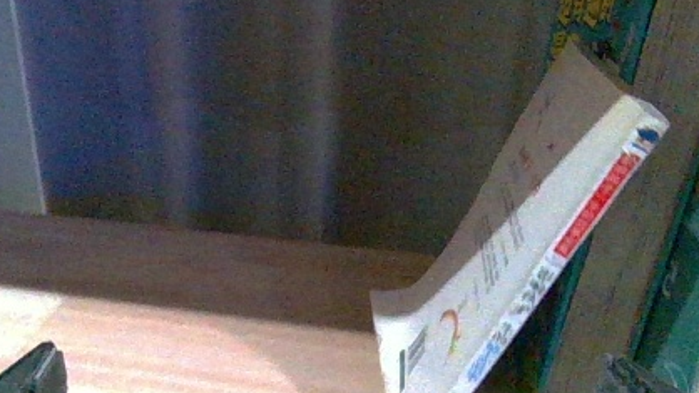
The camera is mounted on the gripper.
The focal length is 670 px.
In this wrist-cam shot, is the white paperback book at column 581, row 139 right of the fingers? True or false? True
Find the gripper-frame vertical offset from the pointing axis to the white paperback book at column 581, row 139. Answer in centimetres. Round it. 4 down
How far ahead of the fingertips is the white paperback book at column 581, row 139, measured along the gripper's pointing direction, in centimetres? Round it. 20
